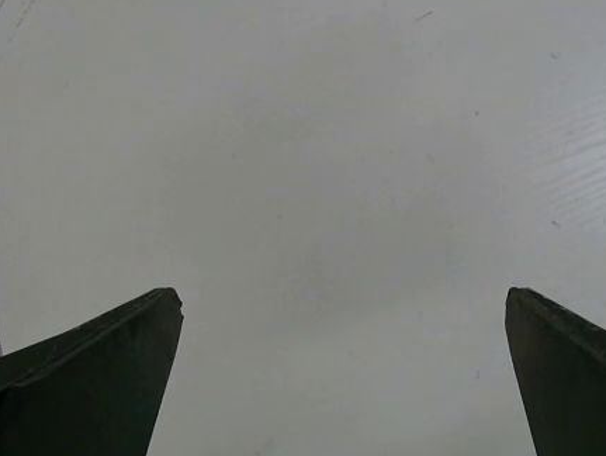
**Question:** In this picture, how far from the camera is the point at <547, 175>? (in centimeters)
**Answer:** Around 28.9 centimeters.

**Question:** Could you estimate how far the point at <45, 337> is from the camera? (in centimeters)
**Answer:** Roughly 43.9 centimeters from the viewpoint.

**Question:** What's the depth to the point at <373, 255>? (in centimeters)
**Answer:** It's 32.8 centimeters away.

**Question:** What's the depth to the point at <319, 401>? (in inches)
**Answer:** It's 13.1 inches away.

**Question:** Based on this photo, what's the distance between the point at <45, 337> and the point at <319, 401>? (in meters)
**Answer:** Straight line: 0.233 meters.

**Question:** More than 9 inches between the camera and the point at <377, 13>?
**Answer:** Yes.

